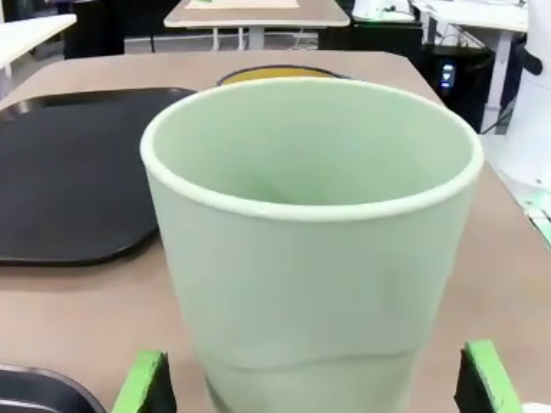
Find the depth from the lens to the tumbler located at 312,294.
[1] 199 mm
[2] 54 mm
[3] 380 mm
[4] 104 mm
[4] 104 mm
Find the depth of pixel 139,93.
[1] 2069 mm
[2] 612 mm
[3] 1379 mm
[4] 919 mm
[2] 612 mm
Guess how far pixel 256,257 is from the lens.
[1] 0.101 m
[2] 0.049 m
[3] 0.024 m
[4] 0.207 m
[1] 0.101 m
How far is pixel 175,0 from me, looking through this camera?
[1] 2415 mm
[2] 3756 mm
[2] 3756 mm
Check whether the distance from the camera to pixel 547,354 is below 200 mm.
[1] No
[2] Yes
[1] No
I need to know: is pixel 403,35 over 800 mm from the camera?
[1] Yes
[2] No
[1] Yes
